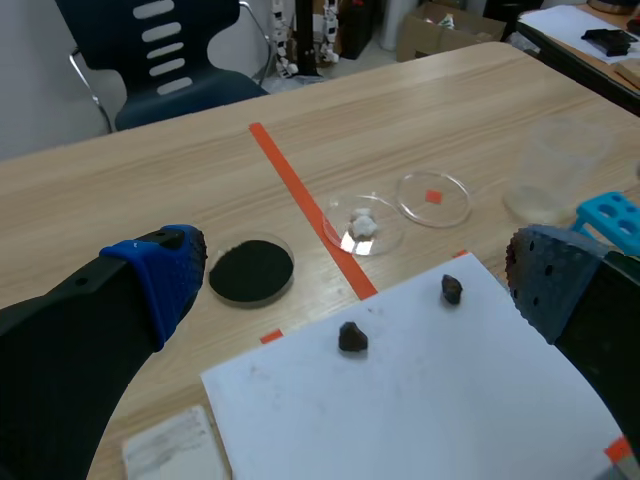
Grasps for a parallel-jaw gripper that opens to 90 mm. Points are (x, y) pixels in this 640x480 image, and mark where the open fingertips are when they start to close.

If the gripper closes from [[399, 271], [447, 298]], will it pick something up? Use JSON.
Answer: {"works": false, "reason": "finger_hits_object"}

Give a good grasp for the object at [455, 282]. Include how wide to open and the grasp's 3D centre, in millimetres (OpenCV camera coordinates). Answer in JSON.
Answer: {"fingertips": [[434, 274], [461, 310]], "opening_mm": 45, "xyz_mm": [121, 44, 382]}

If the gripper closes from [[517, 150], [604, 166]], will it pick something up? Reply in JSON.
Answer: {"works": true}

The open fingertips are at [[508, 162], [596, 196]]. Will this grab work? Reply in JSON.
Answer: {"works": false, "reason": "slips"}

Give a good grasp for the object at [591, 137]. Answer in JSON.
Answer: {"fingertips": [[519, 134], [604, 167]]}

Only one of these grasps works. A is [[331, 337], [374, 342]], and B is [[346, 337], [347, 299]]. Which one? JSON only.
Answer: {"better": "A", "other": "finger_hits_object"}

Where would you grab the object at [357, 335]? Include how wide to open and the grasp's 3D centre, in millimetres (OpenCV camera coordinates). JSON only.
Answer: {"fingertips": [[327, 335], [378, 345]], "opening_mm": 46, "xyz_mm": [26, 83, 348]}

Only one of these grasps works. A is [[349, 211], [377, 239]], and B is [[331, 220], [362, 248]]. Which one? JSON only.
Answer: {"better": "A", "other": "slips"}

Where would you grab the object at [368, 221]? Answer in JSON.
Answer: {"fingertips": [[341, 226], [384, 224]]}

